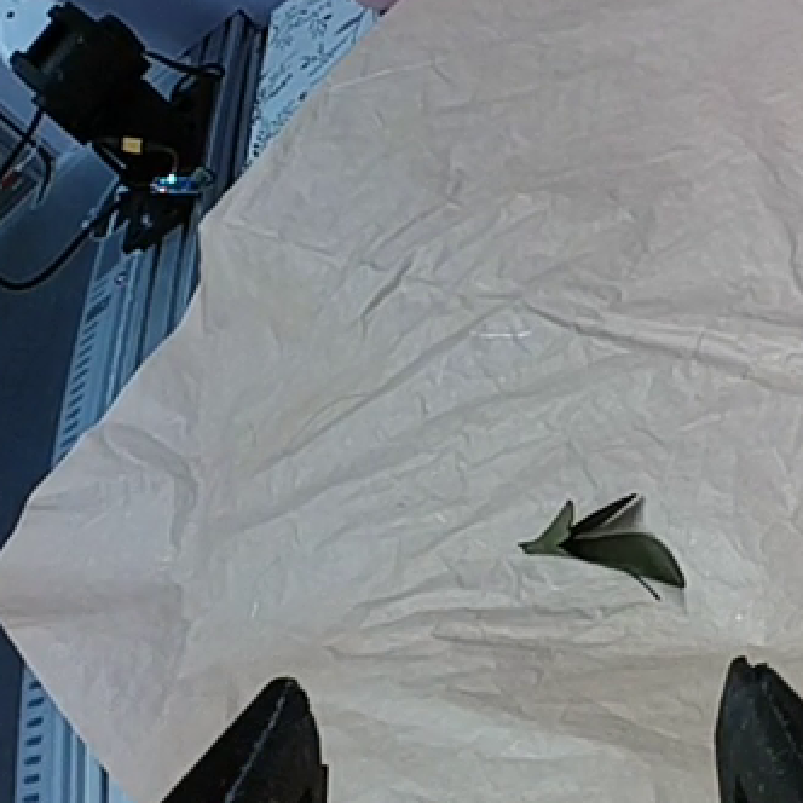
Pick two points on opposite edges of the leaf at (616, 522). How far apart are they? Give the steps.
Physical size ≈ 2.4 cm
Edge pixels: (602, 565), (626, 496)
Apparent size = sqrt((626 - 602)^2 + (565 - 496)^2) = 73 px
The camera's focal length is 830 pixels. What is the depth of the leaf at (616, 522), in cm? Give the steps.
Depth = focal length * physical size / apparent size = 830 * 2.4 / 73 = 27.3 cm
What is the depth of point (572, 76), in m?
0.397
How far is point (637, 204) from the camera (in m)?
0.335
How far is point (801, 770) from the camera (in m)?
0.067
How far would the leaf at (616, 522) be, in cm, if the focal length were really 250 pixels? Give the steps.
Depth = focal length * physical size / apparent size = 250 * 2.4 / 73 = 8.2 cm
